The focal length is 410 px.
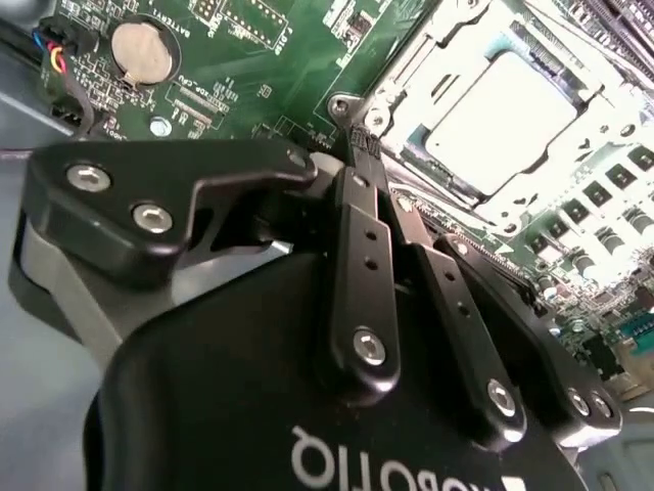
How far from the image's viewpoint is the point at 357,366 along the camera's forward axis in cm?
6.6

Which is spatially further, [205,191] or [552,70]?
[552,70]

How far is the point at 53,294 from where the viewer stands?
0.078 metres

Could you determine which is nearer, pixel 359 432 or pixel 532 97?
pixel 359 432

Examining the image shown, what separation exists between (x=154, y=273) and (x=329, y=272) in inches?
1.38

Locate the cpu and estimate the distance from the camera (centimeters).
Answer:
(502, 123), 14.4 centimeters

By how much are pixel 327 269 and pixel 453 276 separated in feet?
0.119

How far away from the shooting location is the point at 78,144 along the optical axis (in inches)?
3.14

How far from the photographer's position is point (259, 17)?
0.133 meters

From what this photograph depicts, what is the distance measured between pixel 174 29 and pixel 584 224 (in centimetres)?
17.9

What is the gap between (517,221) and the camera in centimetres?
18.0

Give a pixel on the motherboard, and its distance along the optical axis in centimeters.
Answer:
[267, 61], 14.2 centimeters

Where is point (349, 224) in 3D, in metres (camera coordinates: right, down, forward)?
(0.006, -0.005, 0.101)

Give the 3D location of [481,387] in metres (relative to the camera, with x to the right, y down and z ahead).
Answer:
(0.029, 0.027, 0.075)

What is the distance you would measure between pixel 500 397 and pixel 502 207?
4.32 inches

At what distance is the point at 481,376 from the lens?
7.7cm

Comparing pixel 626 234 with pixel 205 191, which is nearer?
pixel 205 191

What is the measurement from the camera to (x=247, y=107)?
15.2 cm

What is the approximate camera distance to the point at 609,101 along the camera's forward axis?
14.2cm
